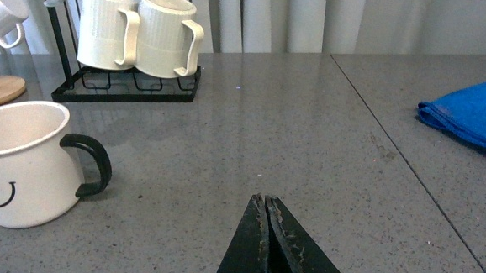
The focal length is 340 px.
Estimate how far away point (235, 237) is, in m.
0.078
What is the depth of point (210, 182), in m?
0.354
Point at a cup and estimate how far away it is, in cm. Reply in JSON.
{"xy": [18, 164], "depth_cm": 26.2}
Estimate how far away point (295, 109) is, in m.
0.499
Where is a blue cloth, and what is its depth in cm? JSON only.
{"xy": [463, 116], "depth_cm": 42.0}
